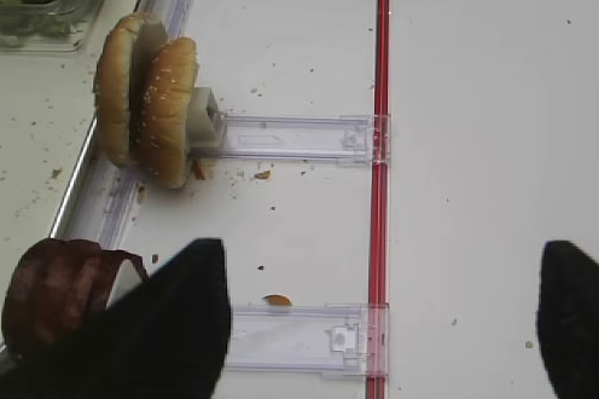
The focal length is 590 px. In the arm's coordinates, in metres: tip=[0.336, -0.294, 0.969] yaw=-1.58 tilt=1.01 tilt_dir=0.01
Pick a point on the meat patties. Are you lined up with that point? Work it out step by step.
Meat patties: at (62, 291)
Where the gripper would land, going straight down: below the image
Gap right in the image: about -0.148 m
Gap up in the image: about 0.054 m
Image right, in the arm's axes = (cos(yaw), sin(yaw)) = (cos(-1.58), sin(-1.58)) = (-0.009, -1.000)
Image up, in the arm's axes = (-sin(yaw), cos(yaw)) = (1.000, -0.009)
Move = gap right * image right + gap up * image up = -0.148 * (-0.009, -1.000) + 0.054 * (1.000, -0.009) = (0.055, 0.148) m
Goal = tip + move = (0.336, -0.294) + (0.055, 0.148) = (0.391, -0.146) m
Distance to move = sqrt(0.055^2 + 0.148^2) = 0.158 m
Lined up (within 0.02 m)? 0.158 >= 0.02, so no
